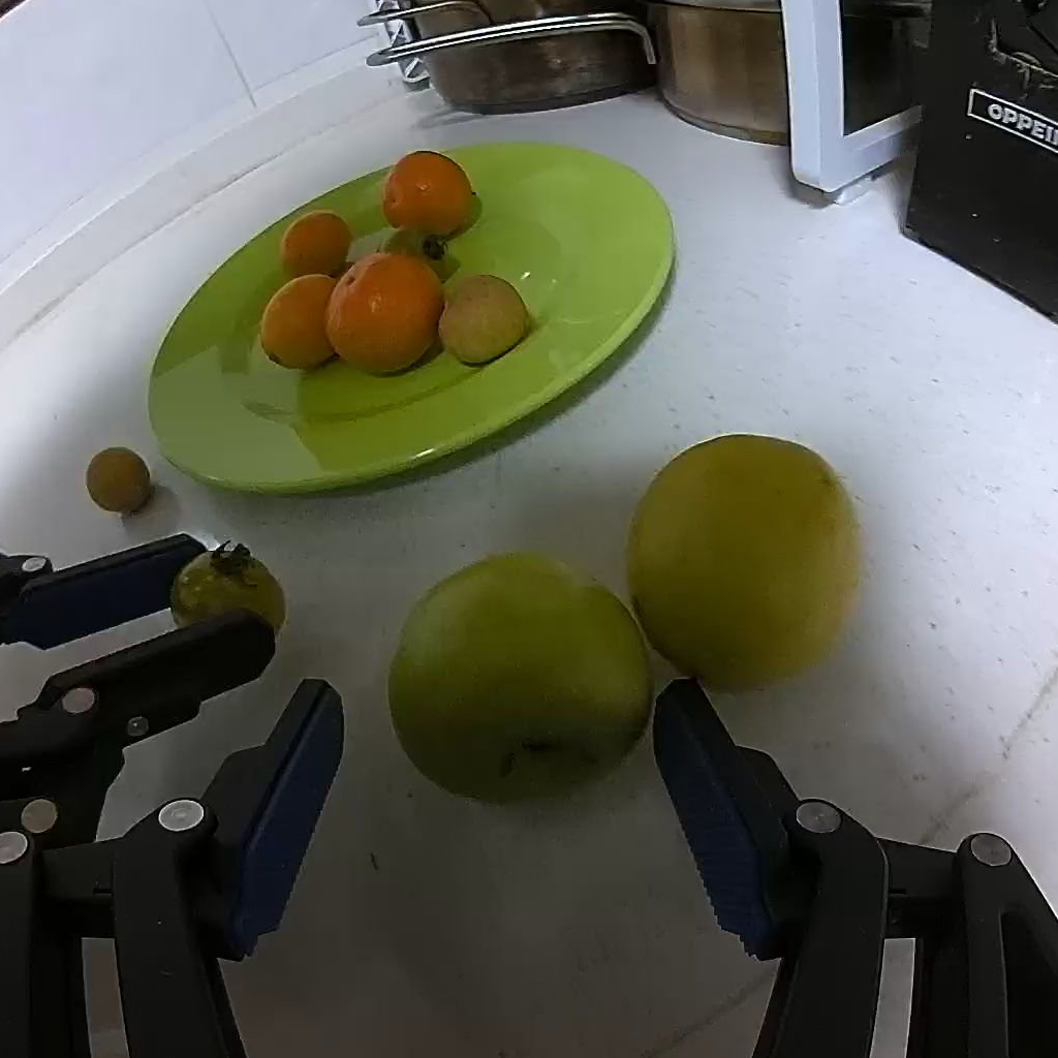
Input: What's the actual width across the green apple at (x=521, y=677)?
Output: It's about 4.8 cm across.
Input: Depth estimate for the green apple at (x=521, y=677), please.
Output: Its depth is about 10.0 cm.
